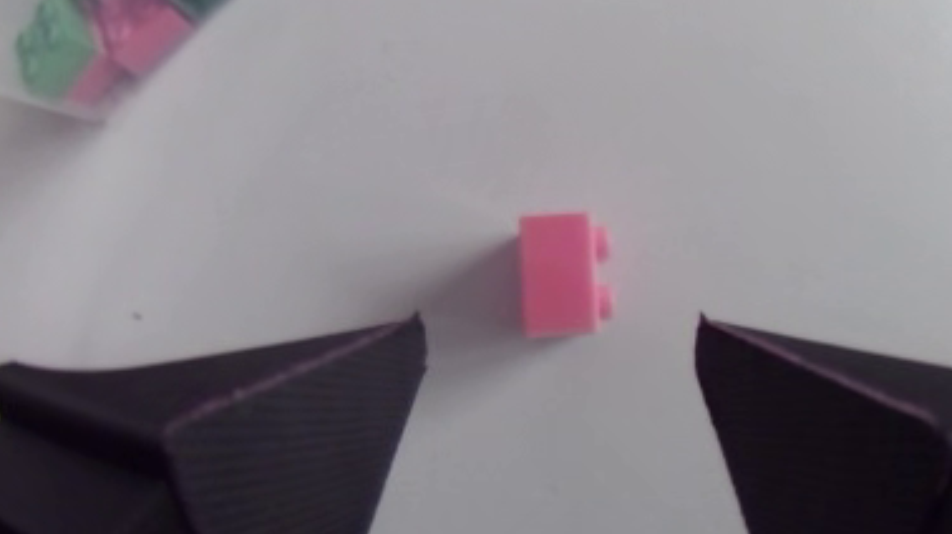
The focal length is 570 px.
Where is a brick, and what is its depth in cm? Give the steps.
Position in the image: (562, 278)
Endpoints: (561, 212), (567, 335)
Size in the image = √((567 − 561)² + (335 − 212)²) = 123 px
Physical size ≈ 3.2 cm
Depth = focal length × physical size ÷ size in the image = 570 × 3.2 ÷ 123 = 14.8 cm
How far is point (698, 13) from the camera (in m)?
0.195
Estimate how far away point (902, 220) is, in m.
0.180
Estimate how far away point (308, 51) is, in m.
0.192
